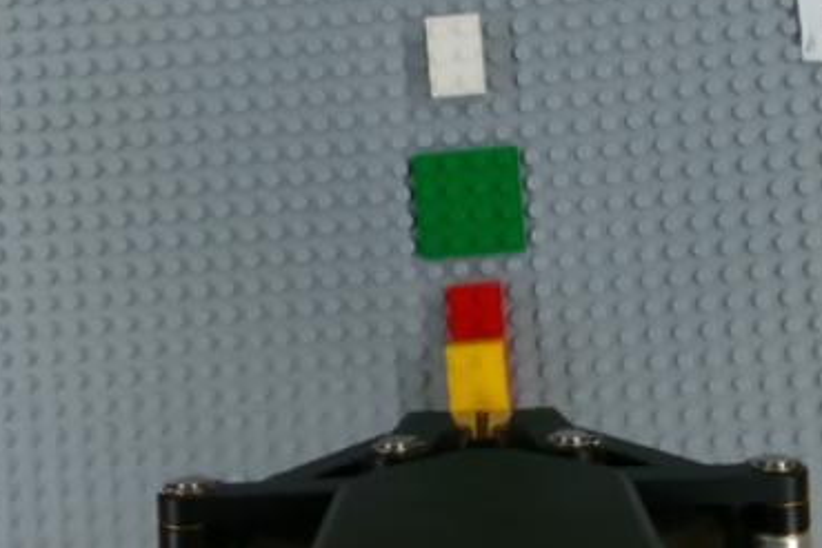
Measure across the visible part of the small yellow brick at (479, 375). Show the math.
True span ~ 1.6 cm
Opposite edges: (450, 378), (505, 374)
Span in the image = sqrt((505 - 450)**2 + (378 - 374)**2) = 55 px
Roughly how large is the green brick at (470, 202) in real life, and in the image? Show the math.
True span ~ 3.1 cm
Opposite edges: (416, 207), (520, 198)
Span in the image = sqrt((520 - 416)**2 + (207 - 198)**2) = 104 px
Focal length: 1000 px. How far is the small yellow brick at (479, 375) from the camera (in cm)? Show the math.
Depth = focal length * true span / span in the image = 1000 * 1.6 / 55 = 29.1 cm
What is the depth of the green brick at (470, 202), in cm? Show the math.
Depth = focal length * true span / span in the image = 1000 * 3.1 / 104 = 29.8 cm
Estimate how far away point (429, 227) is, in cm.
29.7
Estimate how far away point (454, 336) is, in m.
0.29
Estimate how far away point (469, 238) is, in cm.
29.6
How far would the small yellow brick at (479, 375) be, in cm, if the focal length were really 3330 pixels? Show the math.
Depth = focal length * true span / span in the image = 3330 * 1.6 / 55 = 96.9 cm
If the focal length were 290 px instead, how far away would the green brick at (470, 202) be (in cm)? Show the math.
Depth = focal length * true span / span in the image = 290 * 3.1 / 104 = 8.6 cm
